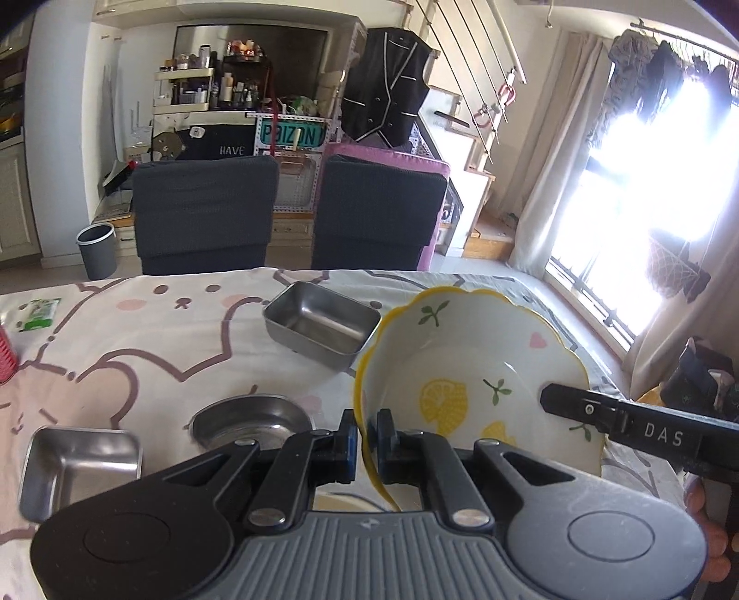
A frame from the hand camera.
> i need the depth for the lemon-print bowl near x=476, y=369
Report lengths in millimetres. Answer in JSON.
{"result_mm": 199}
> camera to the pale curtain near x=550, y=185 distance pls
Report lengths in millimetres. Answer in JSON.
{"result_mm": 2371}
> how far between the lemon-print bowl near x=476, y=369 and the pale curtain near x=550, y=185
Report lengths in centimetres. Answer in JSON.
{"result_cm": 290.5}
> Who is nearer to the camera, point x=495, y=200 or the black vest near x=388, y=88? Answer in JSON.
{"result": "black vest near x=388, y=88"}
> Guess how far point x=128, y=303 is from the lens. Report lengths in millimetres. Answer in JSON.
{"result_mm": 436}
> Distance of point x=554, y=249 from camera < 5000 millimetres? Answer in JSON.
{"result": true}
